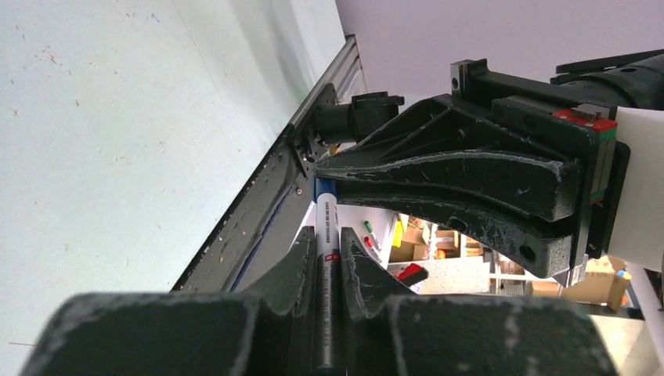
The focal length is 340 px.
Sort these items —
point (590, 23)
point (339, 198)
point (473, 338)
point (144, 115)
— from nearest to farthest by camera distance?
point (473, 338) < point (339, 198) < point (144, 115) < point (590, 23)

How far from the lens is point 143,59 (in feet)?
0.908

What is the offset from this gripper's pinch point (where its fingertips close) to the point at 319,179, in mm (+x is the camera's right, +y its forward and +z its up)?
(-7, 38, 24)

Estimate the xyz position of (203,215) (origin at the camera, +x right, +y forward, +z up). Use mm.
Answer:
(-130, 335, -27)

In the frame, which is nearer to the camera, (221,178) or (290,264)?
(290,264)

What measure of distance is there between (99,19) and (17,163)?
0.119 metres

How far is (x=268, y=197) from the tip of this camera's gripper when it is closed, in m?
0.297

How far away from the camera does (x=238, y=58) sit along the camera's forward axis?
15.36 inches

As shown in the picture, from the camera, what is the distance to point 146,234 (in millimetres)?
275

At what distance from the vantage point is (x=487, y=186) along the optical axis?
13.8 cm

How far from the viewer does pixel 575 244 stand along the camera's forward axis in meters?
0.127

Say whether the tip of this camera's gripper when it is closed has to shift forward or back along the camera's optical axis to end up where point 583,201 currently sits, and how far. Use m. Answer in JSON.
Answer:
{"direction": "back", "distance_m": 0.032}

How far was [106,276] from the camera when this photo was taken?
0.244 metres

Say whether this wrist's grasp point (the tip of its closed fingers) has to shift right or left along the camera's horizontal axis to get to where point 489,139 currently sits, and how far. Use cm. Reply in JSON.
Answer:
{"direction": "right", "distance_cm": 7.0}

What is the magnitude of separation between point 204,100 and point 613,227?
33.5 cm

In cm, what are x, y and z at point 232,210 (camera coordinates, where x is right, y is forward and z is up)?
(-11.4, 37.3, -2.4)

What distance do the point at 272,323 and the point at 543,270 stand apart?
0.131 metres

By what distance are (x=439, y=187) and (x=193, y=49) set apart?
287 millimetres

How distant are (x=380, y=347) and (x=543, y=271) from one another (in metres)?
0.128

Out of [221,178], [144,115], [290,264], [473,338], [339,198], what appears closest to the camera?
[473,338]

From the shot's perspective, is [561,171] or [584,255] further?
[584,255]

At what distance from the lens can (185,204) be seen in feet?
1.028

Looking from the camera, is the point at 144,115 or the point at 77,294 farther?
the point at 144,115

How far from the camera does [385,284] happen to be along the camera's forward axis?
0.080 m

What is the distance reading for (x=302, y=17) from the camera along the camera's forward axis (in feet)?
1.782

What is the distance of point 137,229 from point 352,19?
646 millimetres

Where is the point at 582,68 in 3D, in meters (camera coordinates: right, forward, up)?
(0.145, 0.194, 0.070)
